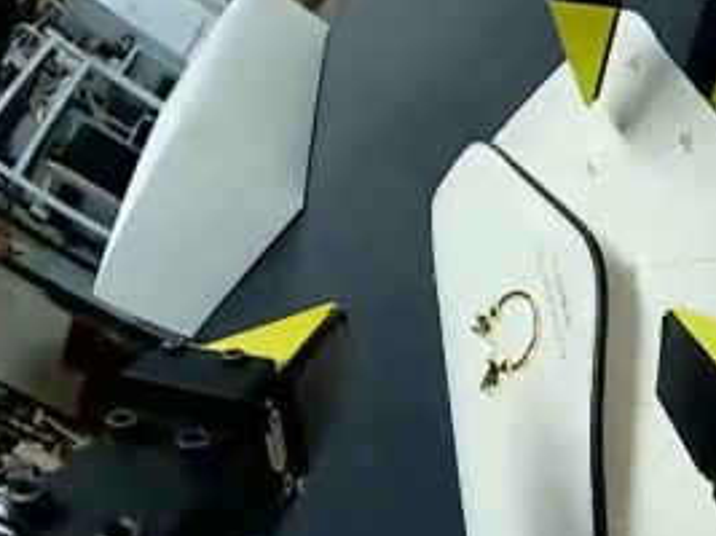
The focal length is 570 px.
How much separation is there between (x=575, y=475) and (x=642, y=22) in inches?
6.31

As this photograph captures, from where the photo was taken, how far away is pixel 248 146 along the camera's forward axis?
1.786 ft

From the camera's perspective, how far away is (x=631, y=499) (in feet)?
0.412

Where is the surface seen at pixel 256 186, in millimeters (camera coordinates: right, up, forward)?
(-99, 74, 538)

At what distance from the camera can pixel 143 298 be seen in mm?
677

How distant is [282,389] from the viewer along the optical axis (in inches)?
3.87

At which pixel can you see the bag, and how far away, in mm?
[572,416], 146 mm

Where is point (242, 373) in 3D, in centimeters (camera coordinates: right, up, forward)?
(-1.9, -1.8, 9.2)

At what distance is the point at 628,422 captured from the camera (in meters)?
0.134

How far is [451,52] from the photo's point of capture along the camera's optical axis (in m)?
0.424

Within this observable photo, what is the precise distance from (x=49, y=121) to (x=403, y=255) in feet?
11.572

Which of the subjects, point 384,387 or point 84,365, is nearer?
point 384,387

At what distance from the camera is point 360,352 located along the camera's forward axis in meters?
0.372

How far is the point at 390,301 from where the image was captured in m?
0.363

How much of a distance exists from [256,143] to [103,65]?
3691mm

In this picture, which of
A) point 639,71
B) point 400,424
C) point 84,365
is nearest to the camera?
point 639,71

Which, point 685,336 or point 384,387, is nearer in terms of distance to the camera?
point 685,336

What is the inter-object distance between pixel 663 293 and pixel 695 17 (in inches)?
6.73
